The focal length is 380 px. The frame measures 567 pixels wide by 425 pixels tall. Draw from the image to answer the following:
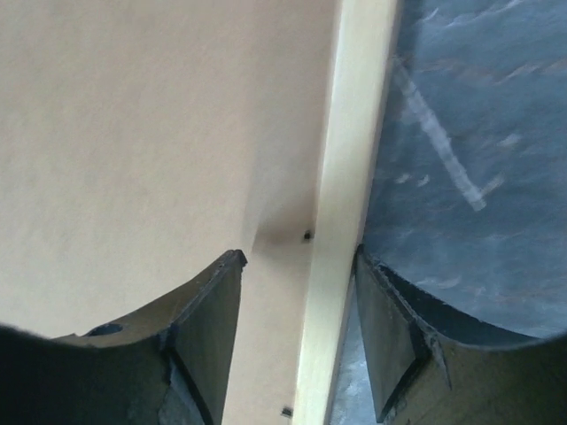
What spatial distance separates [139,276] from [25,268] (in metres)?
0.090

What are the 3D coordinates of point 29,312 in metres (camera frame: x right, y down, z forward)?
(-0.167, 0.066, 0.258)

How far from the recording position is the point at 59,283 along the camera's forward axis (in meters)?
0.233

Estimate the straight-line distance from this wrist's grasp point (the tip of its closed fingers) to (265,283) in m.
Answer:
0.032

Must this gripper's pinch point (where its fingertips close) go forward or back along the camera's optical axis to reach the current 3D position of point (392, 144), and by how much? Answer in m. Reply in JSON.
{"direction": "back", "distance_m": 0.020}

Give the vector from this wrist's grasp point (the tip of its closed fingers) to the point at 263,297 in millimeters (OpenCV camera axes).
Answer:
(-15, 22, 28)

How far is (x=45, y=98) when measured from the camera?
182 millimetres

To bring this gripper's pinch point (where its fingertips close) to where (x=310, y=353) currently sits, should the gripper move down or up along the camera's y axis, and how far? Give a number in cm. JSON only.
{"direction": "down", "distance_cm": 4.8}

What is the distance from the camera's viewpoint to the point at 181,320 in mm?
80

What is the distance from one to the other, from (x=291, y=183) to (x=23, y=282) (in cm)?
20.1

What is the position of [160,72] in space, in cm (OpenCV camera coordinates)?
(-4.8, -5.5, 15.3)

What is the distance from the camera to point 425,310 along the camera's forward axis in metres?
0.084

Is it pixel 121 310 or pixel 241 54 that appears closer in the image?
pixel 241 54

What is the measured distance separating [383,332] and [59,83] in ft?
0.566

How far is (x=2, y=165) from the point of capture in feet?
0.694

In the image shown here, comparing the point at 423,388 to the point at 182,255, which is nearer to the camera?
the point at 423,388

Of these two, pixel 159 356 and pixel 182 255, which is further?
pixel 182 255

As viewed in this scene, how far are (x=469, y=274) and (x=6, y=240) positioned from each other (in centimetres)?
25.4

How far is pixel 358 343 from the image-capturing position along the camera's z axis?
0.168 metres

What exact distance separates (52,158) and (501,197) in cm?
20.1

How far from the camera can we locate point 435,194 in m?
0.130

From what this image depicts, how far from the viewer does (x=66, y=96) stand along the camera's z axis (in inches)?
6.93

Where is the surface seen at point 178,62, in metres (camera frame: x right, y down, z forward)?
(-0.040, -0.057, 0.148)

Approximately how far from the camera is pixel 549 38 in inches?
4.03

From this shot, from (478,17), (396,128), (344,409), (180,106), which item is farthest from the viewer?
(344,409)

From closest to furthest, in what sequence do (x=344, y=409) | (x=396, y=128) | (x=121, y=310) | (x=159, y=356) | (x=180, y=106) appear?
(x=159, y=356)
(x=396, y=128)
(x=180, y=106)
(x=344, y=409)
(x=121, y=310)
